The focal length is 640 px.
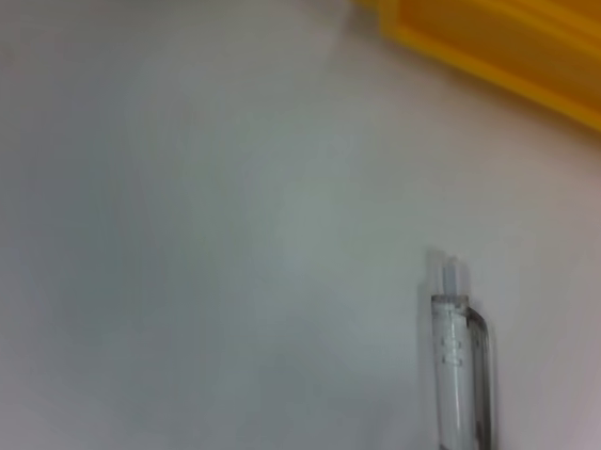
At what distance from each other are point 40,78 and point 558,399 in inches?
7.32

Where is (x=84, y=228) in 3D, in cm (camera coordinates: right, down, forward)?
(-6.7, 0.1, 20.1)

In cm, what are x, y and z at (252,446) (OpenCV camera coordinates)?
(-1.4, 6.7, 19.4)

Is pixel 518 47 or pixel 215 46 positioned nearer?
pixel 518 47

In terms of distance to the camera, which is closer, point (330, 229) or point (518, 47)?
point (518, 47)

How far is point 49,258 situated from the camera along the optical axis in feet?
0.658

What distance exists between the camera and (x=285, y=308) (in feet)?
0.646

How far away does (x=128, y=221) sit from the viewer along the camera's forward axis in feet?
0.658

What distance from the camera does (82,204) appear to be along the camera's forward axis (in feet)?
0.661

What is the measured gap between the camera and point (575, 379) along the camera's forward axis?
192 millimetres

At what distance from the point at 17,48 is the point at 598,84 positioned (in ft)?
0.553

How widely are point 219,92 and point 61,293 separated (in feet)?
0.259

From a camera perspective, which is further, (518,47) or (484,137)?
(484,137)

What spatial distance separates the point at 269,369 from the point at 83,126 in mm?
95

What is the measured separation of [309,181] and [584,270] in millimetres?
87

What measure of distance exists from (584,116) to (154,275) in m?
0.129

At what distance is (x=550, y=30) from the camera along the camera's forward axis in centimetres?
14.3

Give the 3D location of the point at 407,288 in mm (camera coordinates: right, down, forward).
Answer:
(32, 19, 196)

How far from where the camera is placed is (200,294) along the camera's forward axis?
198 mm

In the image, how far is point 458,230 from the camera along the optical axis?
197 mm

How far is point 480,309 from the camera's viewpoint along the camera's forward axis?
19.5cm
